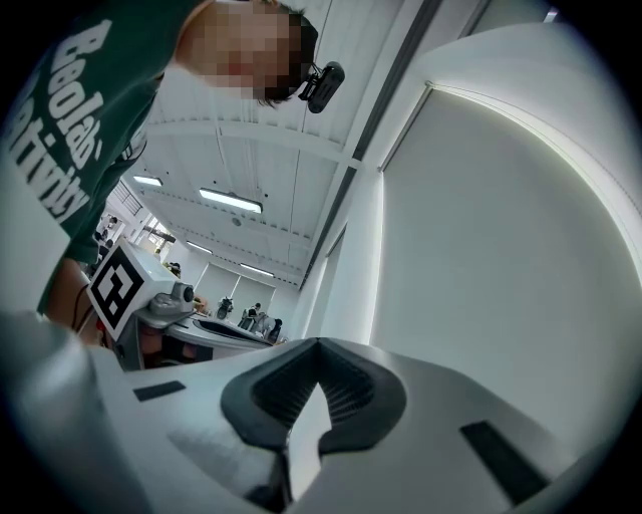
- Tell me the distance from the viewpoint to the point at (266, 194). Measure in feet.
= 7.0
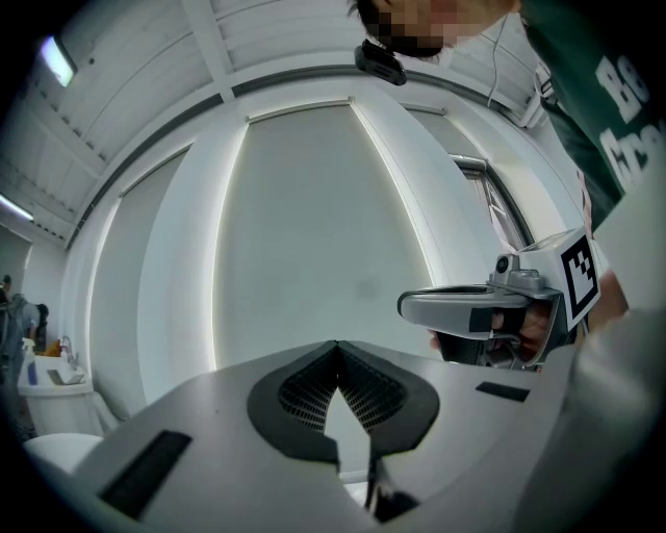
- Tell me the distance from the viewpoint to the point at (408, 257). Measure in feet.
= 1.6
